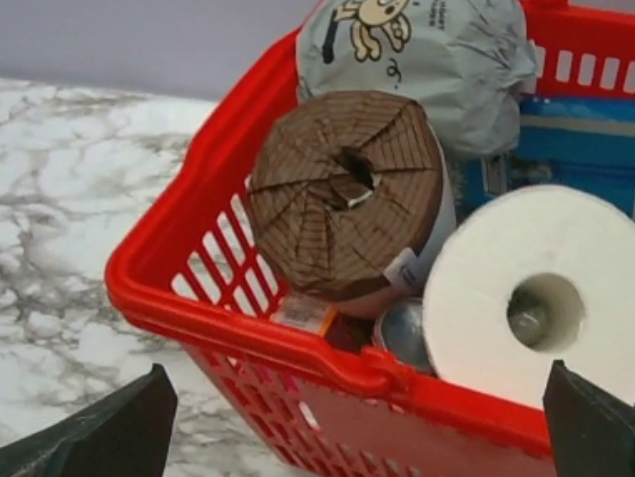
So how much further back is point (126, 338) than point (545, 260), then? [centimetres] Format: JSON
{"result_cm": 32.0}
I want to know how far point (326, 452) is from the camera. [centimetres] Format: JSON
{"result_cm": 41.7}
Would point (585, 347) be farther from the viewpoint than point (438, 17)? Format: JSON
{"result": false}
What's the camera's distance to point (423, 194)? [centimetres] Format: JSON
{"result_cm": 34.8}
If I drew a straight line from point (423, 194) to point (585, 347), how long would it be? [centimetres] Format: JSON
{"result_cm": 11.9}
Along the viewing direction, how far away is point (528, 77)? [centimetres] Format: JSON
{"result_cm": 40.2}
